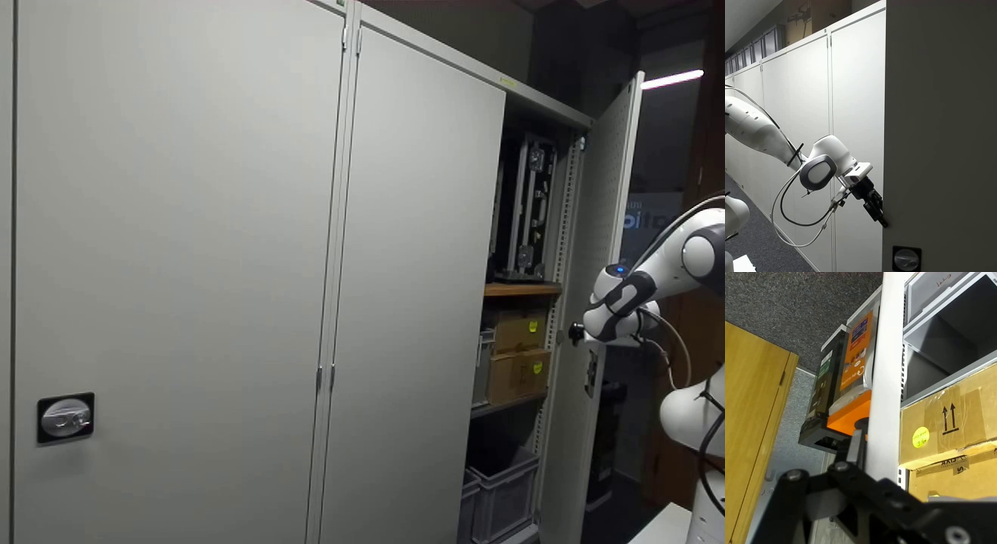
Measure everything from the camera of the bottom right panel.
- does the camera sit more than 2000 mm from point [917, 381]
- no
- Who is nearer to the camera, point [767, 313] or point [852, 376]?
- point [852, 376]
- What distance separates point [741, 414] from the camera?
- 1478 mm
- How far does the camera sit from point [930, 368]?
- 1113 mm
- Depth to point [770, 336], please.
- 1704 mm
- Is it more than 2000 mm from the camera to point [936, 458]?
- no
